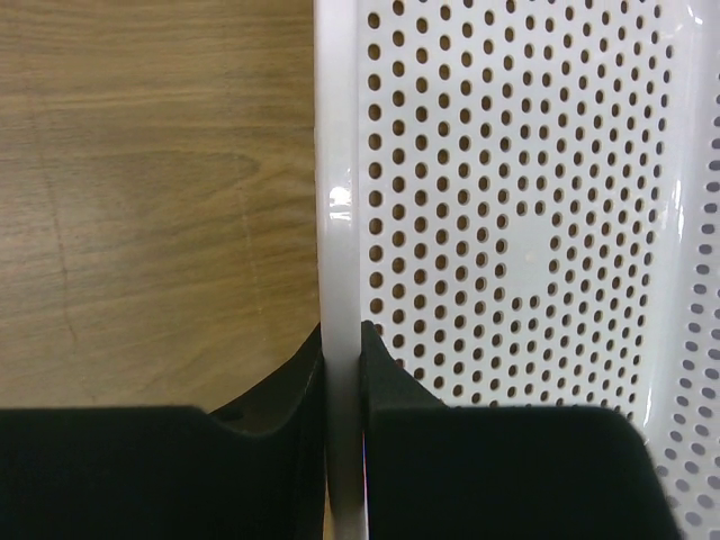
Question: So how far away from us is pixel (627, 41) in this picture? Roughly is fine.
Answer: 204 mm

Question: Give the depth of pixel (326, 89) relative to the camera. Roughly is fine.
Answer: 100 mm

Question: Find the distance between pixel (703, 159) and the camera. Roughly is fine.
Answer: 224 mm

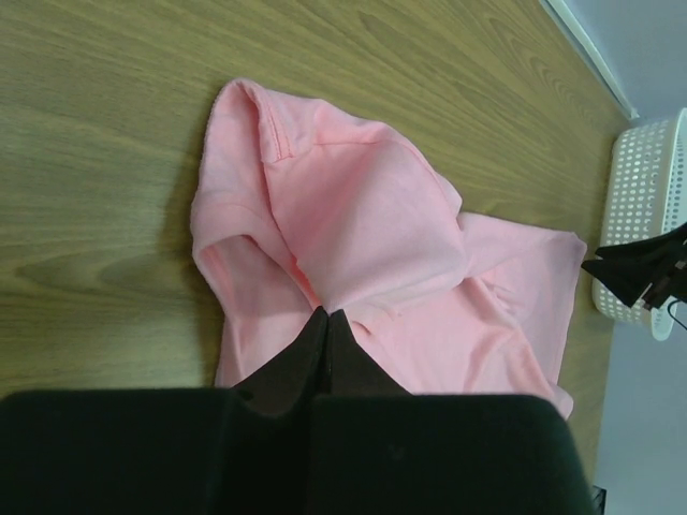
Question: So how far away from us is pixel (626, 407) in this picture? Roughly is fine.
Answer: 790 mm

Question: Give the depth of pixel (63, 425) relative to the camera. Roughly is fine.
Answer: 32 mm

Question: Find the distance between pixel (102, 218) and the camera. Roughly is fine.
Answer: 174 mm

